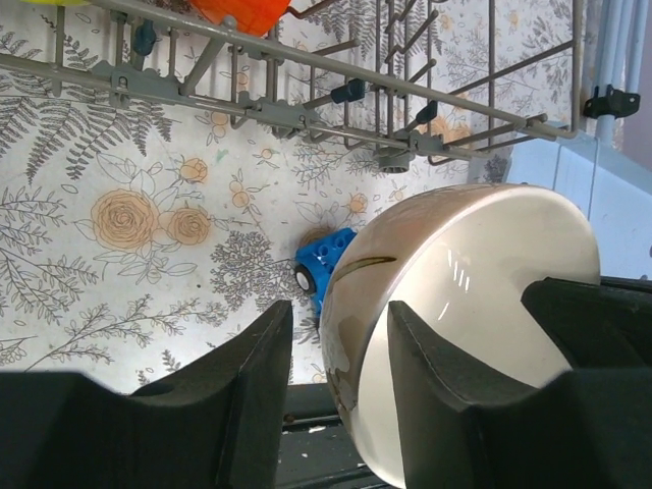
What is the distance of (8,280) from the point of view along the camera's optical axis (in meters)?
0.262

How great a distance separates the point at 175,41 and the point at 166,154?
7.9cm

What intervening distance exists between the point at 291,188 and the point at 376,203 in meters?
0.083

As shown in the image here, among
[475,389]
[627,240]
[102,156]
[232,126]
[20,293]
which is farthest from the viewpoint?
[627,240]

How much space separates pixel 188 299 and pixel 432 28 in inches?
13.71

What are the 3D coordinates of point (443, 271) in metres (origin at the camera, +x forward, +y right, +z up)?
(0.198, 0.054, -0.012)

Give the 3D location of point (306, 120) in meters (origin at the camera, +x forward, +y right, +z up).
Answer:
(0.265, -0.012, 0.074)

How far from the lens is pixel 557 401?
0.121 ft

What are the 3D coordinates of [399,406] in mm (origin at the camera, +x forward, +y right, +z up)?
(114, 20, -43)

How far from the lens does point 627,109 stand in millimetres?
523

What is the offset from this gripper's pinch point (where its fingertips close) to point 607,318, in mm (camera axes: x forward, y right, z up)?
(9, 100, -7)

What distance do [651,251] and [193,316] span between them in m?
0.553

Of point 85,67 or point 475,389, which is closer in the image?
point 475,389

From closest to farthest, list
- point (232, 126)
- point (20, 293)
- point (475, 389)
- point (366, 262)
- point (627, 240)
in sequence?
point (475, 389) < point (366, 262) < point (20, 293) < point (232, 126) < point (627, 240)

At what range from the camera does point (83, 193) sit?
281 millimetres

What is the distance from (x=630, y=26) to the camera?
527 mm

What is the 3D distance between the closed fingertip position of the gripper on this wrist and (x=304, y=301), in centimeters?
20.8

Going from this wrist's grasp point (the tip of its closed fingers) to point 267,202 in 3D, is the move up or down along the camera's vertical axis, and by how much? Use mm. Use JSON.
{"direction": "up", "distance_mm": 53}

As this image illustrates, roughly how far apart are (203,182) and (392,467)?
236mm

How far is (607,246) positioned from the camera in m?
0.488

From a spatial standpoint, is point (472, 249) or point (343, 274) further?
point (472, 249)

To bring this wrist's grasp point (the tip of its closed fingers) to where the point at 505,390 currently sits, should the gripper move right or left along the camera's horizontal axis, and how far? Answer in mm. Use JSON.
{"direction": "right", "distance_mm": 25}

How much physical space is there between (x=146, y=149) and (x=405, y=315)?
24.3cm

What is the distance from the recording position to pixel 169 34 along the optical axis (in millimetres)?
307

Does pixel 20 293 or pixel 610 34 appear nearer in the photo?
pixel 20 293

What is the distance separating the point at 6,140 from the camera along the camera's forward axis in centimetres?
26.3

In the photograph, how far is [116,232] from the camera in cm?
29.0
